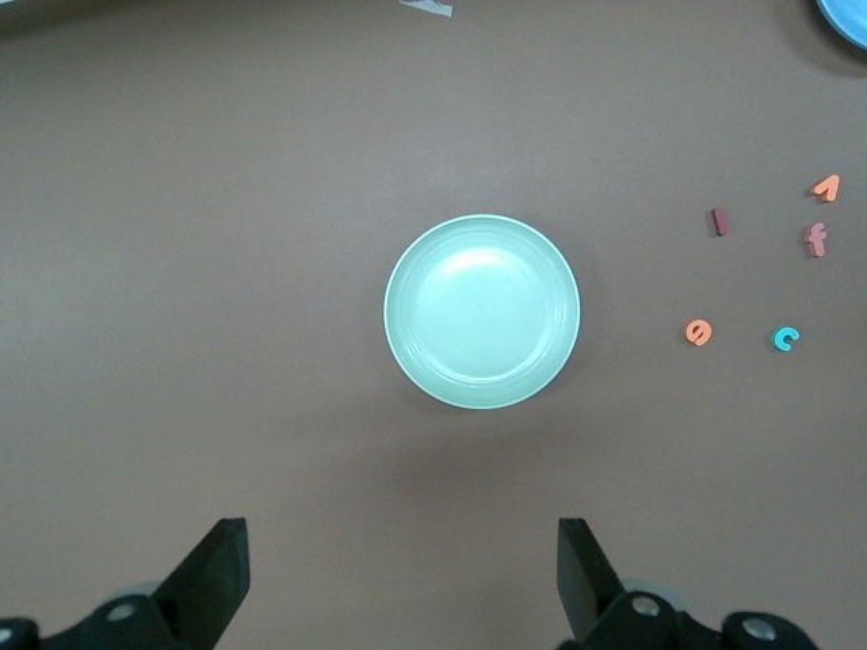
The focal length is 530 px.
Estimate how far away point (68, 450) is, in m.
0.590
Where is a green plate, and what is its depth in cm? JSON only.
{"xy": [482, 304], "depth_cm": 54.7}
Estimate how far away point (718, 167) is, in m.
0.529
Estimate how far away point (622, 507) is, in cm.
57.0
